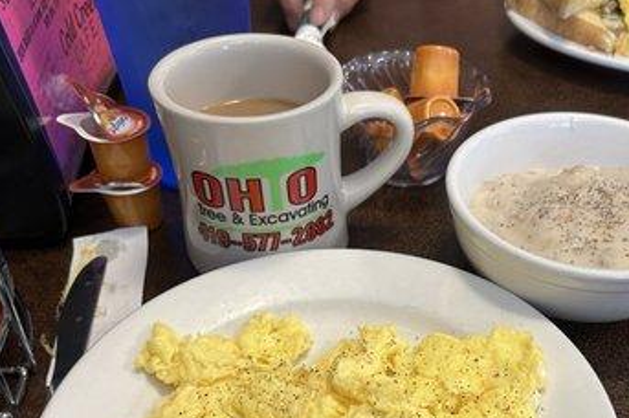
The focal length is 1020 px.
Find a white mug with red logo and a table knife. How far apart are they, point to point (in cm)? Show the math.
White mug with red logo: pixel (266, 151), depth: about 42.9 cm
Table knife: pixel (65, 360), depth: about 44.1 cm
Offset in the image plane: about 12.5 cm
Depth offset = 44.1 - 42.9 = 1.2 cm
Total distance = sqrt(offset in the image plane^2 + depth offset^2) = sqrt(12.5^2 + 1.2^2) = 12.6 cm
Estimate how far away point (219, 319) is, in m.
0.45
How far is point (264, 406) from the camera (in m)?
0.40
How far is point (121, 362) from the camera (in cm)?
42.2
